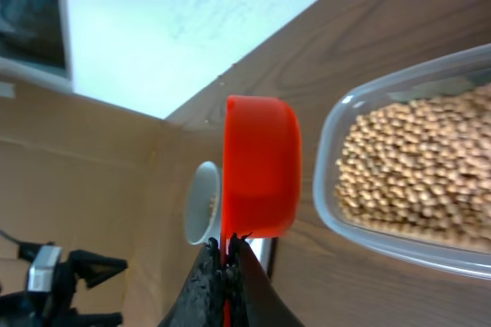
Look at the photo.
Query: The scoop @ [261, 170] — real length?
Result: roughly 5.3 centimetres
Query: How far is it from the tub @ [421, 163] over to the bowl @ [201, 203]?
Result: roughly 33.5 centimetres
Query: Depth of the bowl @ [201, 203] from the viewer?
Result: roughly 47.9 centimetres
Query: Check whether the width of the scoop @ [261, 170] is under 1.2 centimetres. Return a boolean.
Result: false
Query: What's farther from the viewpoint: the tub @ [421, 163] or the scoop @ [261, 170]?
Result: the tub
